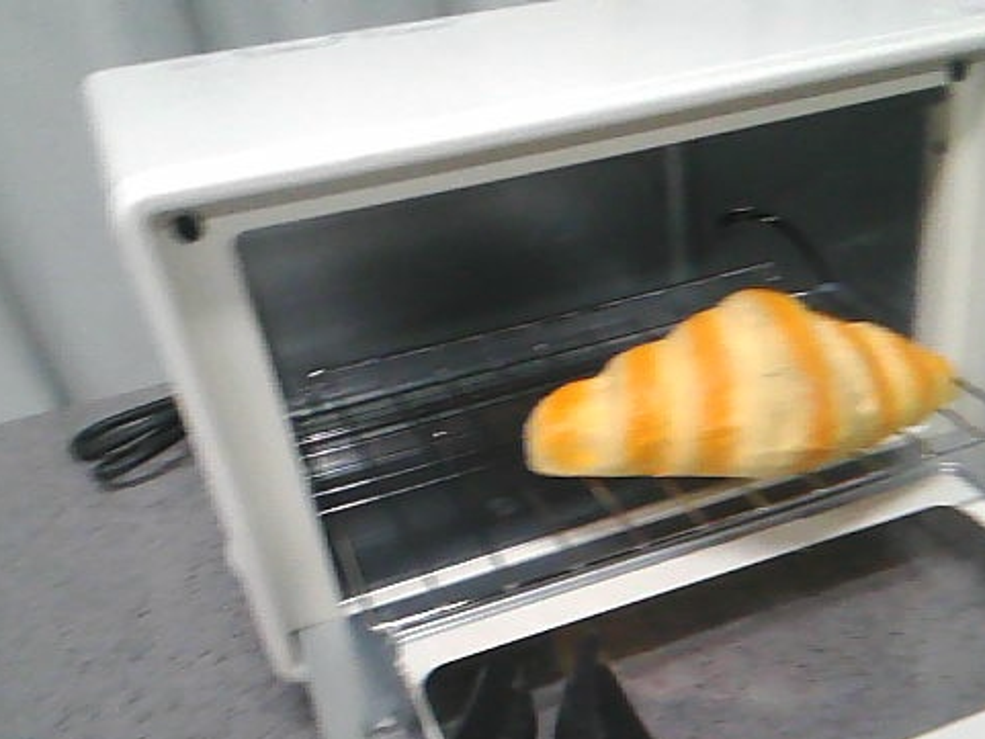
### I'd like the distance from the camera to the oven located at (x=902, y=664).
It's 368mm away.

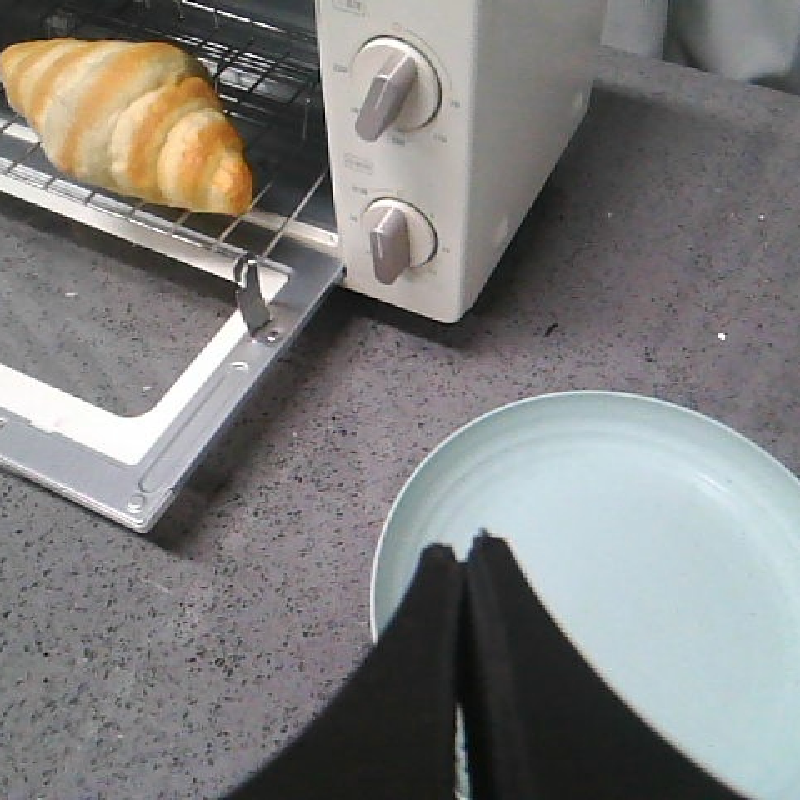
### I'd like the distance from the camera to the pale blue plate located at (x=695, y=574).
It's 348mm away.

